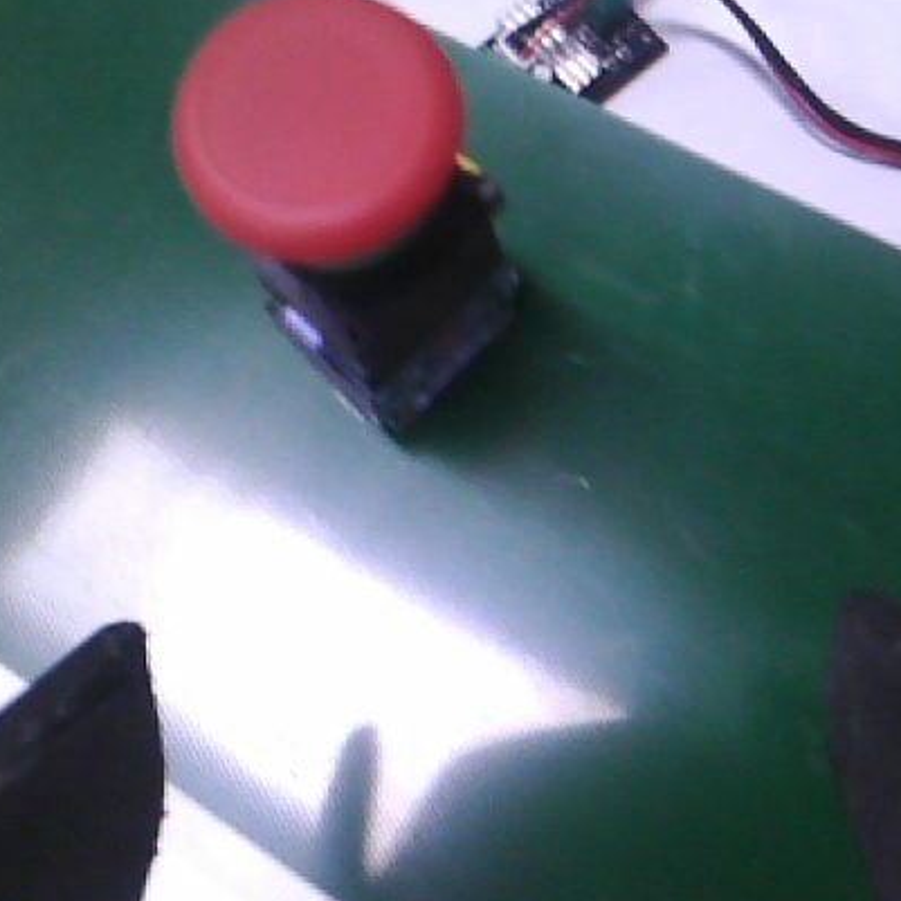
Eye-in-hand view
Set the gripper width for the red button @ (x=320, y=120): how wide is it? It measures about 0.033 m.
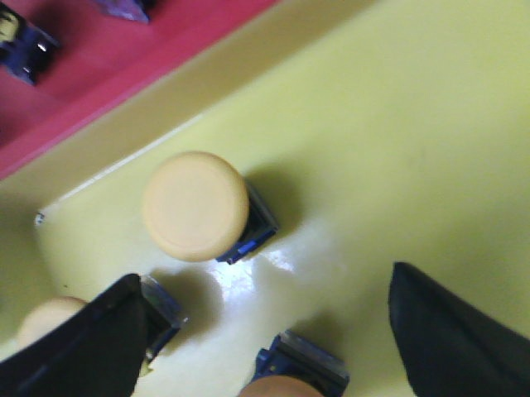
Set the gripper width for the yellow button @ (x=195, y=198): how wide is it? It measures about 0.038 m.
